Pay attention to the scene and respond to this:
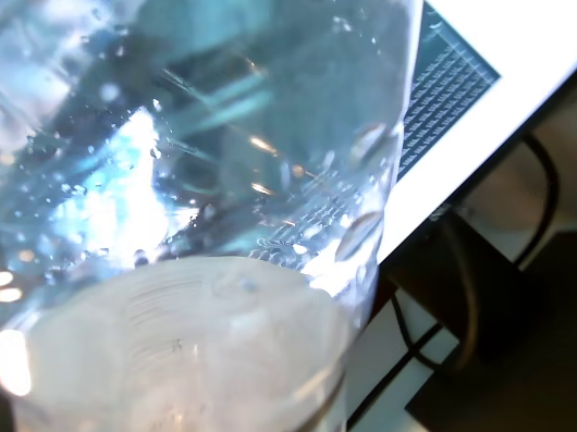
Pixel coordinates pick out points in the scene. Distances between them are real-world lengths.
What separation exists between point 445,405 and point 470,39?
233 mm

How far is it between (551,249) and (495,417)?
14.7 centimetres

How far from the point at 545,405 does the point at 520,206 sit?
0.175m

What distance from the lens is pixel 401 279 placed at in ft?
0.956

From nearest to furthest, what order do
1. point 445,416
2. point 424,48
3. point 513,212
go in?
point 424,48
point 445,416
point 513,212

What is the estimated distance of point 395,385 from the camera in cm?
34.1

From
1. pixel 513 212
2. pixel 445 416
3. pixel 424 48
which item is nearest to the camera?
pixel 424 48

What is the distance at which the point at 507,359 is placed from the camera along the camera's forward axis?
0.287 meters

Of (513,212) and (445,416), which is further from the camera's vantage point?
(513,212)

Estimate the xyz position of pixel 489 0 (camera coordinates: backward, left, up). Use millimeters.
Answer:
(-222, -98, 105)

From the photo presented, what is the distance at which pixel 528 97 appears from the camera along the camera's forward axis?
0.227 m

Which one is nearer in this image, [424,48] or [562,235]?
[424,48]

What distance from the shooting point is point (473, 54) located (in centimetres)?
22.2

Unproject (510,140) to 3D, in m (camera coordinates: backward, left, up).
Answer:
(-0.228, -0.113, 0.038)

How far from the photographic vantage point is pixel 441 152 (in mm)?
223

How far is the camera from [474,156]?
0.738ft

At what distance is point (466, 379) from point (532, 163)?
169 mm

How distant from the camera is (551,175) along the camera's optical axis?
0.921 feet

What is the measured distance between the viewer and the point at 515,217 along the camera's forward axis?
0.377 m

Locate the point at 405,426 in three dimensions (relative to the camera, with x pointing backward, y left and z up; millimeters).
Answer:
(-303, -87, -157)

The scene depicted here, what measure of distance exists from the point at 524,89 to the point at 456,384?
199 mm

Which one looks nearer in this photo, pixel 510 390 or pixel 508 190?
pixel 510 390
